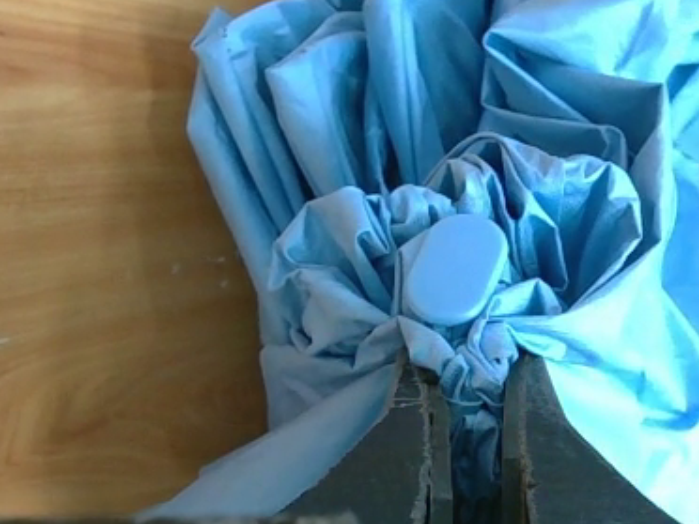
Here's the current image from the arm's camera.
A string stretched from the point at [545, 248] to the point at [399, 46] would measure 0.075 m.
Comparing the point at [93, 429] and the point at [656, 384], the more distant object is the point at [93, 429].
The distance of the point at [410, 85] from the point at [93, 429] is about 0.119 m.
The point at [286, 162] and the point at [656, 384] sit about 0.108 m from each other.
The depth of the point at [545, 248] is 0.152 m.
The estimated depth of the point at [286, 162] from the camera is 0.213 m.
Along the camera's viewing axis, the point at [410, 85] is 0.201 m out.
